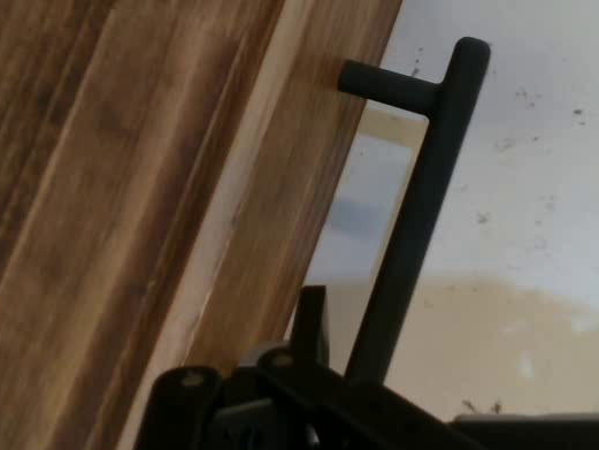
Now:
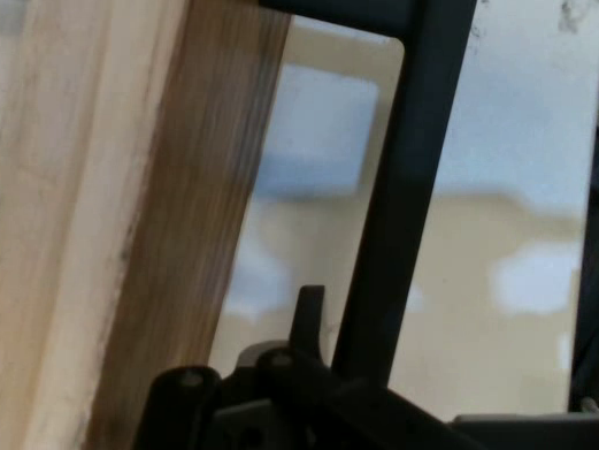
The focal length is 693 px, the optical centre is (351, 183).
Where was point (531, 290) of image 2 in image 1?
out of view
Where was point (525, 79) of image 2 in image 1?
out of view
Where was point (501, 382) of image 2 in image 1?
out of view
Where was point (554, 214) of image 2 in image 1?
out of view
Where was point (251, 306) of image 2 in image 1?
out of view
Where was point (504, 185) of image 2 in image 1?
out of view
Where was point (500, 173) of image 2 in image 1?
out of view
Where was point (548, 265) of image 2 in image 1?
out of view
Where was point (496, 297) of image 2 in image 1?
out of view
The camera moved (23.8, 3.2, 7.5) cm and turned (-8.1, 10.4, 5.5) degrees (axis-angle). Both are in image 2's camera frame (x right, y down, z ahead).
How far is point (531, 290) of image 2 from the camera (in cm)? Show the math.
Match in image 1: out of view, so can't triangulate
Estimated depth ≈ 24.3 cm
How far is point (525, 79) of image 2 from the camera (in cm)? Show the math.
Match in image 1: out of view, so can't triangulate
Estimated depth ≈ 24.7 cm
